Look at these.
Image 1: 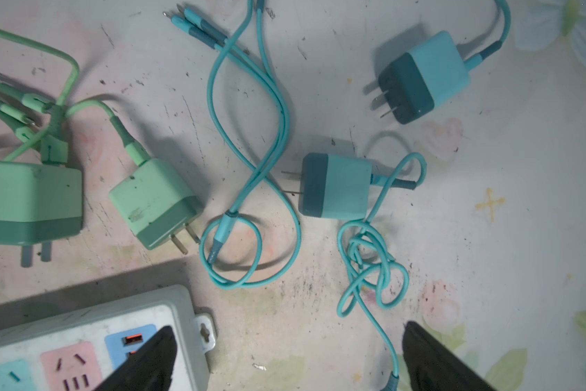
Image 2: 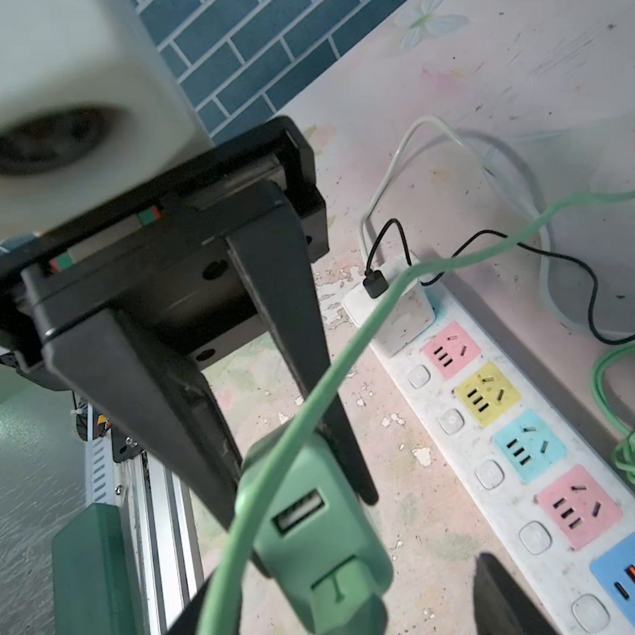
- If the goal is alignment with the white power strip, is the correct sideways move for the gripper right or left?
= right
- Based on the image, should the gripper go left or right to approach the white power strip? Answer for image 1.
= left
